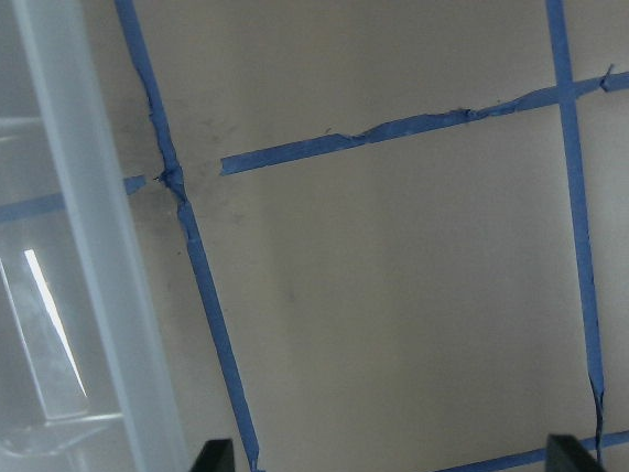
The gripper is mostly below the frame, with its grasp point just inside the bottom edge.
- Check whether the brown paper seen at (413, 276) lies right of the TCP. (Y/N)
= Y
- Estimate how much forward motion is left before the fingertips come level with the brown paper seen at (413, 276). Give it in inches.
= 6.7
